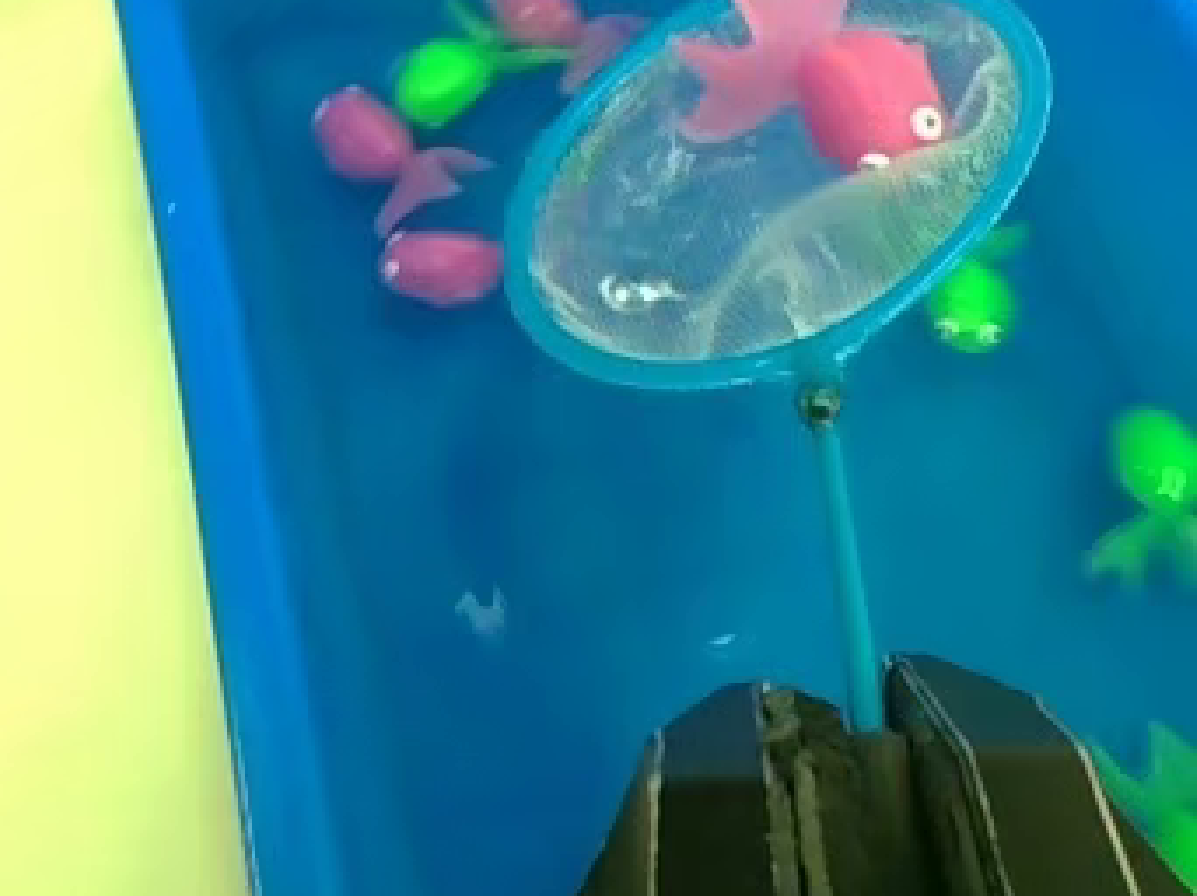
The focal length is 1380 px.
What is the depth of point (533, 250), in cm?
19.4
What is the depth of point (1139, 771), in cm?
22.7
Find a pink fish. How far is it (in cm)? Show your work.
Pixel: (827, 75)
Edges: (691, 113), (874, 32)
Span in the image = sqrt((874 - 691)^2 + (113 - 32)^2) = 200 px
Actual span ≈ 2.7 cm
Distance from the camera = focal length * actual span / span in the image = 1380 * 2.7 / 200 = 18.6 cm
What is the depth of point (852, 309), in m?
0.181
